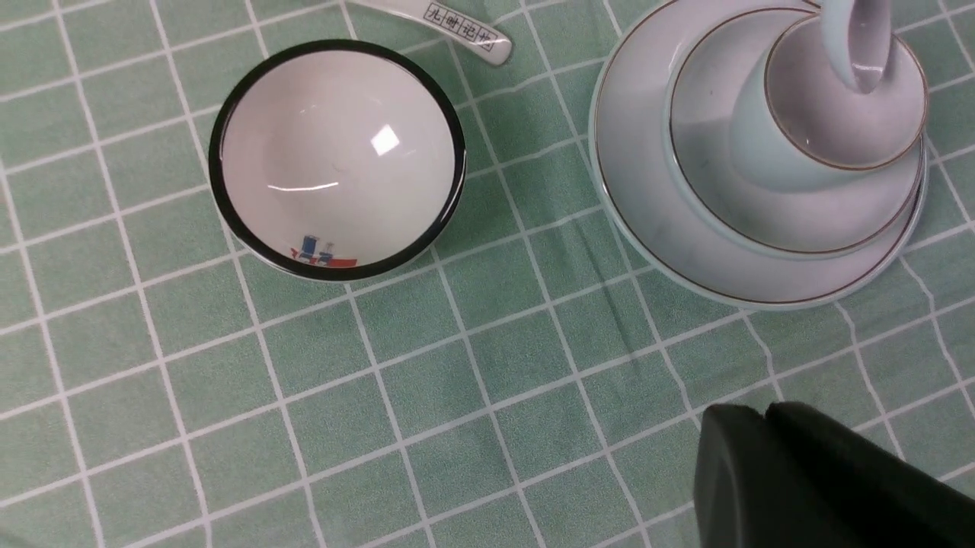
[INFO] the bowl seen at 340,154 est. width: 11 centimetres
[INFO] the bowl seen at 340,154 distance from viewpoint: 34 centimetres
